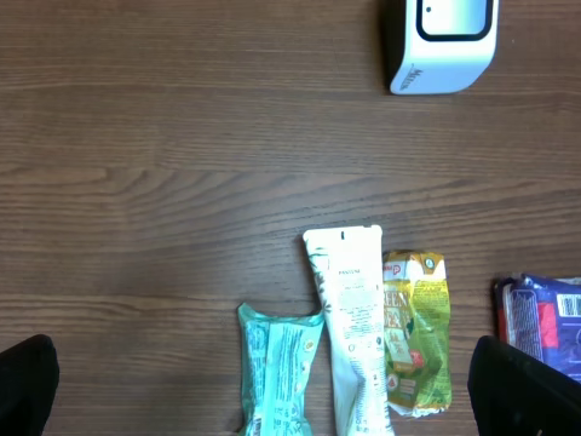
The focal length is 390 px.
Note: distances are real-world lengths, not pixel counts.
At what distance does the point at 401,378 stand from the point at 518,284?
14.6 centimetres

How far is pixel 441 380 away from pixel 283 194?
0.21 m

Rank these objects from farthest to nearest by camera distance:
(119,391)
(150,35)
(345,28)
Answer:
(345,28) > (150,35) > (119,391)

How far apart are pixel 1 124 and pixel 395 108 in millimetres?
402

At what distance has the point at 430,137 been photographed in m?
0.43

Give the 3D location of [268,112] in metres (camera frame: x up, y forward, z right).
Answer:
(0.109, 0.406, -0.024)

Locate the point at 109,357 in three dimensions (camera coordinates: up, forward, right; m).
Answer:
(-0.128, 0.346, -0.166)

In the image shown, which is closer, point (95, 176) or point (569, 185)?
point (95, 176)

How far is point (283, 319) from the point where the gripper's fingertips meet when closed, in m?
0.26

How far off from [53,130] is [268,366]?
1.004 ft

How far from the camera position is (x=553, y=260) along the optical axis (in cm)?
42.6

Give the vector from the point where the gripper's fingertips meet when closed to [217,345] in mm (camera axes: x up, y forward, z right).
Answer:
(-85, 267, -60)

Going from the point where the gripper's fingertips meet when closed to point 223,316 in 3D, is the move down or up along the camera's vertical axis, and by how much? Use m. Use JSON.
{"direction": "down", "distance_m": 0.059}

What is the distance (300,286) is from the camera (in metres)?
0.38

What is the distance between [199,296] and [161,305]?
36 mm

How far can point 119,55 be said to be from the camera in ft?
1.29

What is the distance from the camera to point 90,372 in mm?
342

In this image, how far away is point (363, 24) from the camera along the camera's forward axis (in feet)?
1.44

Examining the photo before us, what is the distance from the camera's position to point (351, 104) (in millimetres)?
421

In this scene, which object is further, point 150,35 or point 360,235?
point 150,35

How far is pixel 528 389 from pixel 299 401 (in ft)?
0.97

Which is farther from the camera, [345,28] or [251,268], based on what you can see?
[345,28]

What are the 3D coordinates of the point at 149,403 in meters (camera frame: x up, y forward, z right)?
(-0.169, 0.345, -0.128)

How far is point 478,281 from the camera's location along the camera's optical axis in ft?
1.34

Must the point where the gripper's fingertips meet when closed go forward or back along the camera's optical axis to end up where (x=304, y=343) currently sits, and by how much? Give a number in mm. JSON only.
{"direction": "forward", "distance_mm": 250}

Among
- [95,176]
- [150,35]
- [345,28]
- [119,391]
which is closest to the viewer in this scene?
[119,391]

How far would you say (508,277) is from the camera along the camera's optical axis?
40.8cm
